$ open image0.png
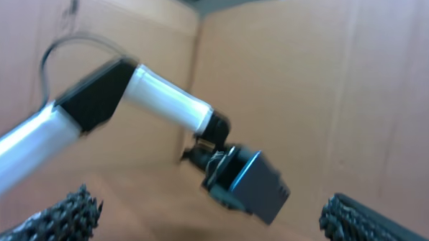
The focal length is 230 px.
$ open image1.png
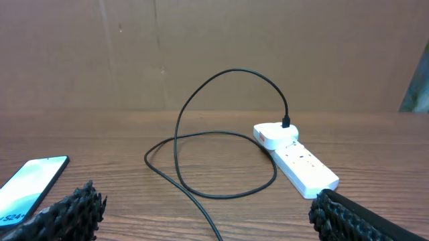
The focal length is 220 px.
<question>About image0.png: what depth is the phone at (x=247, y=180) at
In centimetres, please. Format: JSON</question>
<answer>{"value_cm": 35.7}</answer>
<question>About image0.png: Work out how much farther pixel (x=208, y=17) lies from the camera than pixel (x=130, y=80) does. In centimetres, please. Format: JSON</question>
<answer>{"value_cm": 70.6}</answer>
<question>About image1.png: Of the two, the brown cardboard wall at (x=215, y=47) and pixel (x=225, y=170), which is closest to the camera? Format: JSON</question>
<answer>{"value": "pixel (x=225, y=170)"}</answer>
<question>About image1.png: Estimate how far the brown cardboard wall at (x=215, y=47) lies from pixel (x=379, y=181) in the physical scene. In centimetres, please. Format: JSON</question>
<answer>{"value_cm": 45.2}</answer>
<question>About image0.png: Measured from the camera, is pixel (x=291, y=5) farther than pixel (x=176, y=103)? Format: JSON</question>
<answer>{"value": true}</answer>
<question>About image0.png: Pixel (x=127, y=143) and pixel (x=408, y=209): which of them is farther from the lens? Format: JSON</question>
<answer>{"value": "pixel (x=127, y=143)"}</answer>
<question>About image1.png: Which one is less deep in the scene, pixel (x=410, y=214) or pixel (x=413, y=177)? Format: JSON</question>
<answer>{"value": "pixel (x=410, y=214)"}</answer>
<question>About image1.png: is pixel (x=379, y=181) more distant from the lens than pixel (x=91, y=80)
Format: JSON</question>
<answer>{"value": false}</answer>
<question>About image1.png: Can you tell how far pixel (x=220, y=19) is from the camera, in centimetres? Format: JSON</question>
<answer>{"value_cm": 54.2}</answer>
